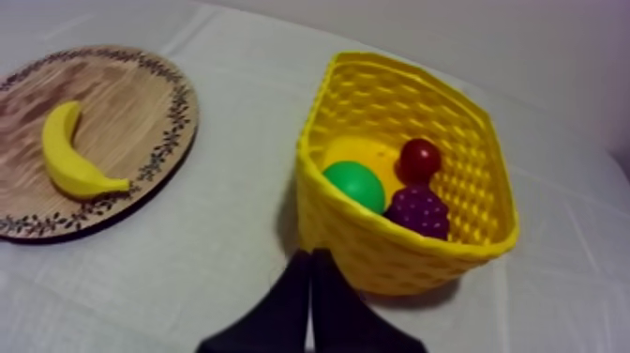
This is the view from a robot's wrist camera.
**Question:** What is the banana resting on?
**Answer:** The round wooden board

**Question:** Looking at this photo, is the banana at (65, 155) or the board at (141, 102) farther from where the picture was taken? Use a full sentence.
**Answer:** Out of the banana at (65, 155) and the board at (141, 102), the one further from the camera is the board.

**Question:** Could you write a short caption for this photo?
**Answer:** A gripper reaches over a pale tabletop set with a decorated board and a container of colourful items.

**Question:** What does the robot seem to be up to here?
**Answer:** It seems to be sorting or moving toy fruit between the board and the basket.

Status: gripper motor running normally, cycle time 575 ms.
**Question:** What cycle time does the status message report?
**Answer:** The status message reports a cycle time of 575 ms.

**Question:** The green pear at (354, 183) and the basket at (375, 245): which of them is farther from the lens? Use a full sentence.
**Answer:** Given the green pear at (354, 183) and the basket at (375, 245), the farther one from the lens is the green pear.

